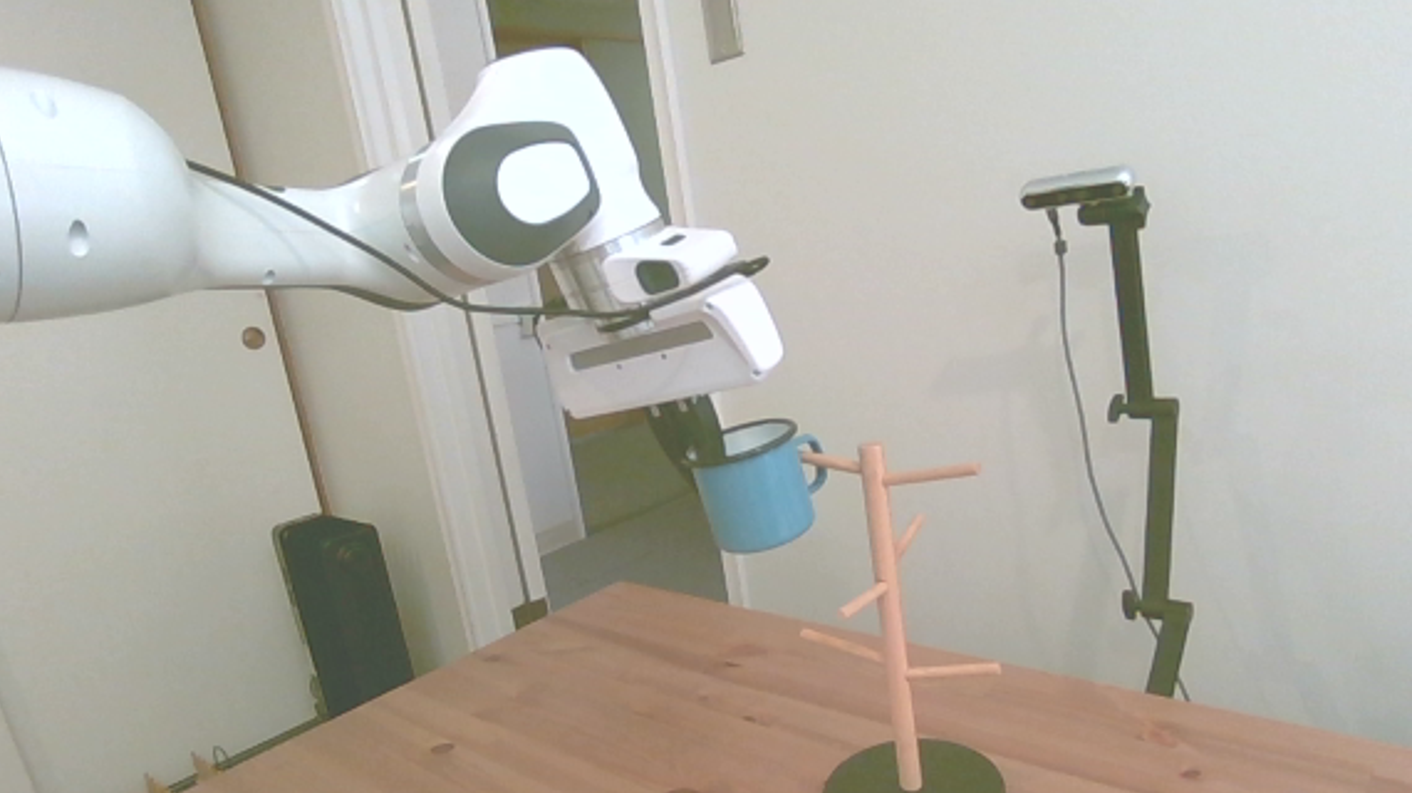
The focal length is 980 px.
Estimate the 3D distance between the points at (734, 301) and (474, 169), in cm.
18.4
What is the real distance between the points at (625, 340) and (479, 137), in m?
0.189
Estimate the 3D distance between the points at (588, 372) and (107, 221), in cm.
36.3
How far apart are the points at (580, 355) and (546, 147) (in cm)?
18.9
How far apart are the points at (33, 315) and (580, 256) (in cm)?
31.6
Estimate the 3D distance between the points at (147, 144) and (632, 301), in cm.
30.0
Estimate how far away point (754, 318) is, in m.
0.673
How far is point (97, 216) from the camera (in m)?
0.425
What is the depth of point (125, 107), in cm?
44.6
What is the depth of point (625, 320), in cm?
69.8
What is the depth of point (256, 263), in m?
0.587
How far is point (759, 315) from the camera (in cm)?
67.8
